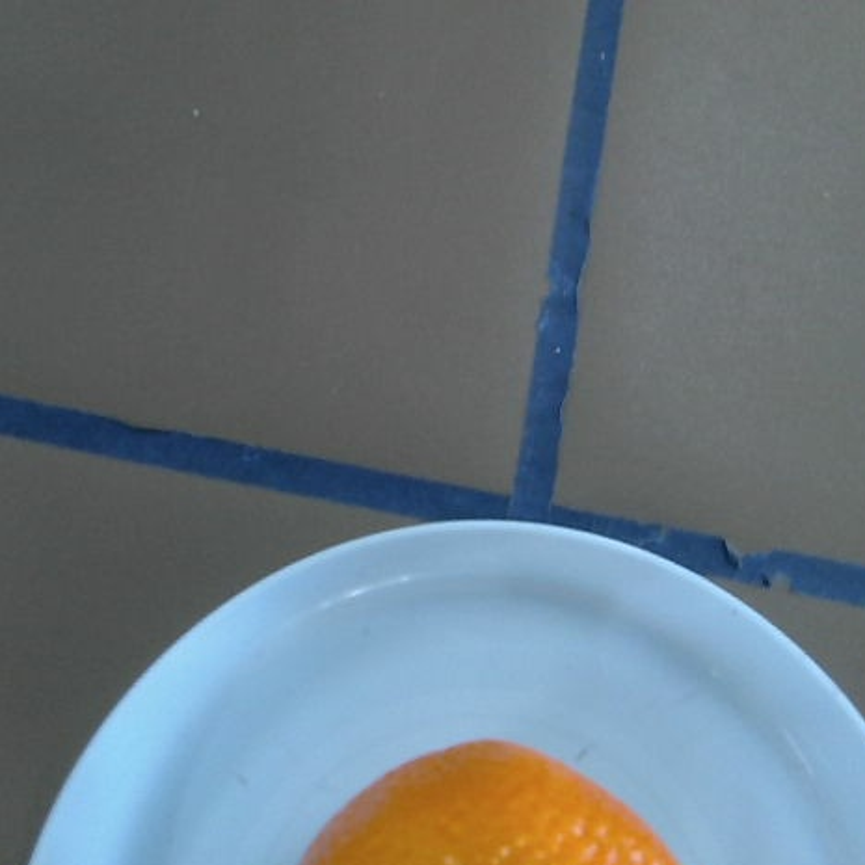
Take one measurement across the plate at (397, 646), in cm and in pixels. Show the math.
Physical size ≈ 15.7 cm
Opposite edges: (116, 706), (852, 706)
Size in pixels = 852 - 116 = 736 px
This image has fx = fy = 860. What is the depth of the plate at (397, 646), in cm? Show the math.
Distance = focal length × physical size / size in pixels = 860 × 15.7 / 736 = 18.3 cm
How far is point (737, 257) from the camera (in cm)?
22.0
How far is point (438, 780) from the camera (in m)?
0.154
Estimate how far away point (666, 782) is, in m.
0.190
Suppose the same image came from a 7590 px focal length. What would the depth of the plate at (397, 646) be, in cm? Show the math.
Distance = focal length × physical size / size in pixels = 7590 × 15.7 / 736 = 161.9 cm
